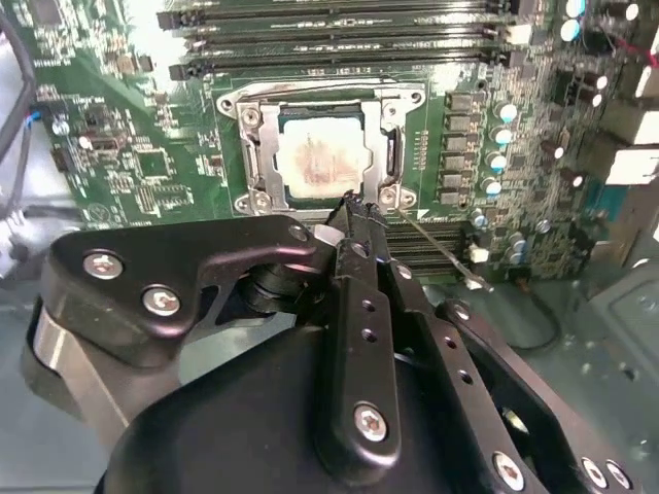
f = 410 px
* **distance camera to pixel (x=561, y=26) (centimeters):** 18
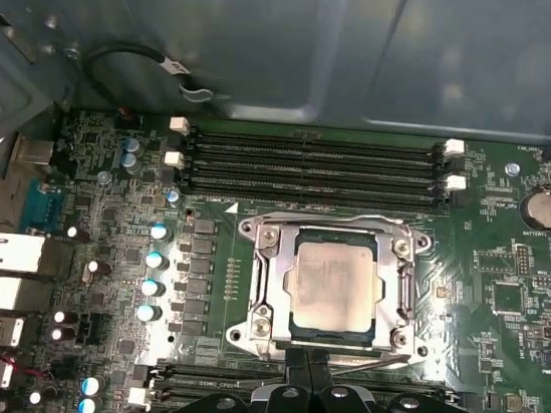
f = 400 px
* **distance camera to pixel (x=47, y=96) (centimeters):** 18
